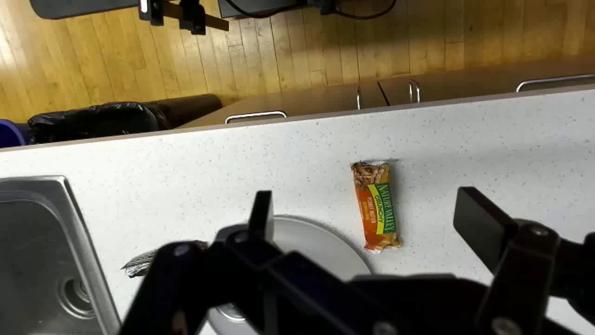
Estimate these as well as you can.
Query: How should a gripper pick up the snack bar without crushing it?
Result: Grip gently across its narrow width
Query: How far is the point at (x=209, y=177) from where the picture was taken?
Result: 45.9 cm
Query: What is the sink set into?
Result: The speckled white countertop
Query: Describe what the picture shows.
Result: A robot gripper's view looks down on a pale kitchen counter with a wrapped snack bar, a round grey plate-like item and a metal sink, with a wooden floor beyond.
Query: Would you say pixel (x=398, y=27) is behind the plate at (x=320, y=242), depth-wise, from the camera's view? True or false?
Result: True
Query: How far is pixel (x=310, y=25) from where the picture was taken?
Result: 118.5 cm
